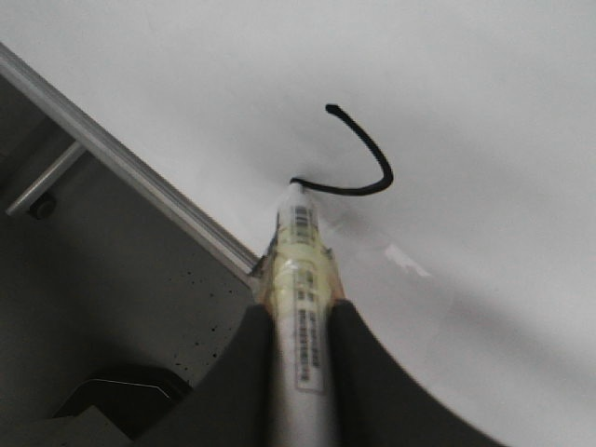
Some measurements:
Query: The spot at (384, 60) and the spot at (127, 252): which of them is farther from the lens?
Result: The spot at (127, 252).
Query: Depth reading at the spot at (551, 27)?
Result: 10.8 cm.
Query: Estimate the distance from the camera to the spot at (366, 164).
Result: 15.9 cm.
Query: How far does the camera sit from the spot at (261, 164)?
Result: 18.9 cm.
